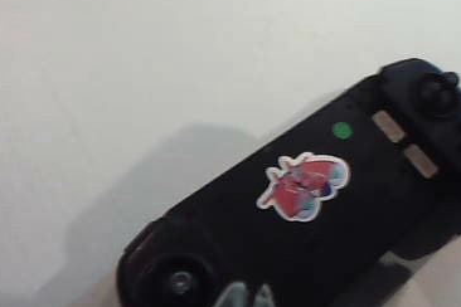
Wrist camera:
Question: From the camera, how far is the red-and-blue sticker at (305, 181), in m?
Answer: That's 0.292 meters.

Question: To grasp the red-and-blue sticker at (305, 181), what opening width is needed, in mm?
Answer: Approximately 37 millimeters.

